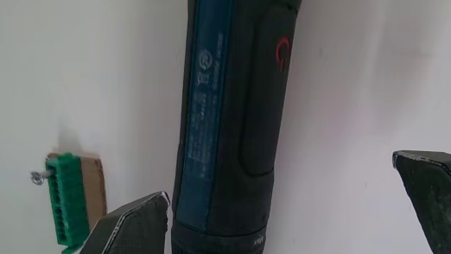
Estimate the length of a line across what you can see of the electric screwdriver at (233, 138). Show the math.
True size ≈ 3.4 cm
Edge pixels: (179, 135), (277, 142)
Size in the image = √((277 − 179)² + (142 − 135)²) = 98 px
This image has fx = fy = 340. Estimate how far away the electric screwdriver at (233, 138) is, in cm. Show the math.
Depth = focal length × true size / size in the image = 340 × 3.4 / 98 = 11.8 cm
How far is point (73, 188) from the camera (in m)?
0.16
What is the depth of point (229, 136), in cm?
11.1
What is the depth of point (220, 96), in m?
0.11
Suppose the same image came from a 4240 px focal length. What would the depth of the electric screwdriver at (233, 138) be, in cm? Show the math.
Depth = focal length × true size / size in the image = 4240 × 3.4 / 98 = 147.1 cm
